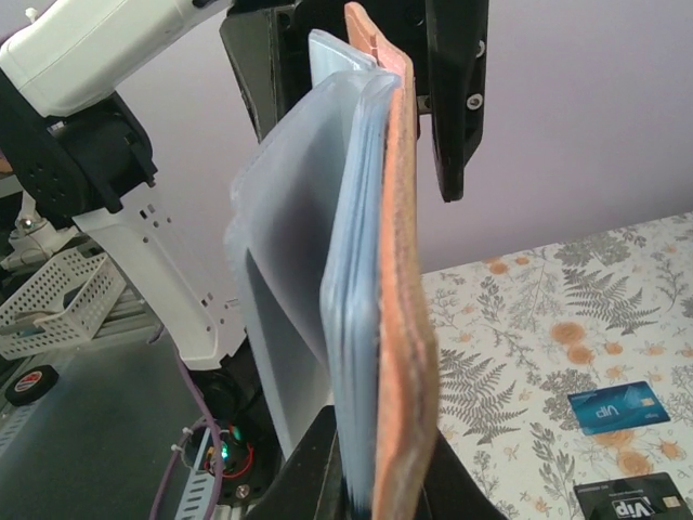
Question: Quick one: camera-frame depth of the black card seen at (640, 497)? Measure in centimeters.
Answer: 41.2 cm

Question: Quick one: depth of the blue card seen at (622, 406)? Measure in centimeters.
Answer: 48.9 cm

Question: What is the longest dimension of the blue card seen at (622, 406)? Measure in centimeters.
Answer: 8.4 cm

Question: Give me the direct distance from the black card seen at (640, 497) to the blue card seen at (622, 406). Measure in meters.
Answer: 0.100 m

